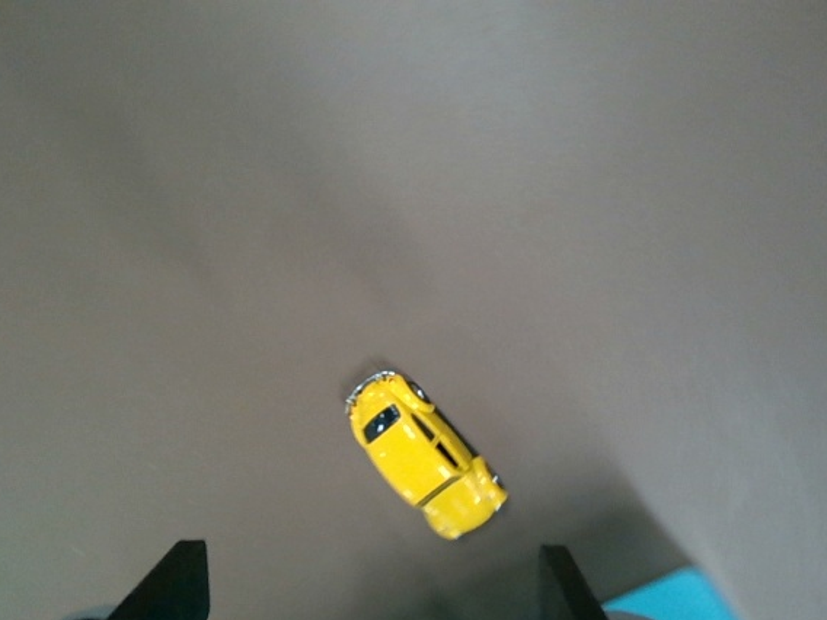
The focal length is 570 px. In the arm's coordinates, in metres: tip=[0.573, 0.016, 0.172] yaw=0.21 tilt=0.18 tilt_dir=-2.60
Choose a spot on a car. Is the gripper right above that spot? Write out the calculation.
Car: pixel (425, 456)
Where the gripper would land: (445, 398)
Error right in the picture ~ -0.007 m
Error up in the picture ~ -0.024 m
Picture right, in the arm's axes = (cos(yaw), sin(yaw)) = (cos(0.21), sin(0.21)) = (0.978, 0.208)
Picture up, in the arm's axes = (-sin(yaw), cos(yaw)) = (-0.208, 0.978)
Move = error right * picture right + error up * picture up = -0.007 * (0.978, 0.208) + (-0.024) * (-0.208, 0.978) = (-0.002, -0.025) m
Goal = tip + move = (0.573, 0.016) + (-0.002, -0.025) = (0.571, -0.009) m
Distance to move = sqrt((-0.002)**2 + (-0.025)**2) = 0.025 m
Lined up (within 0.02 m)? 0.025 >= 0.02, so no
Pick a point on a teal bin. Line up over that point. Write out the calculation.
Teal bin: pixel (696, 614)
Where the gripper would land: (445, 398)
Error right in the picture ~ 0.149 m
Error up in the picture ~ -0.124 m
Picture right, in the arm's axes = (cos(yaw), sin(yaw)) = (cos(0.21), sin(0.21)) = (0.978, 0.208)
Picture up, in the arm's axes = (-sin(yaw), cos(yaw)) = (-0.208, 0.978)
Move = error right * picture right + error up * picture up = 0.149 * (0.978, 0.208) + (-0.124) * (-0.208, 0.978) = (0.172, -0.090) m
Goal = tip + move = (0.573, 0.016) + (0.172, -0.090) = (0.745, -0.074) m
Distance to move = sqrt(0.172**2 + (-0.090)**2) = 0.194 m
Lined up before the move (within 0.02 m)? 0.194 >= 0.02, so no
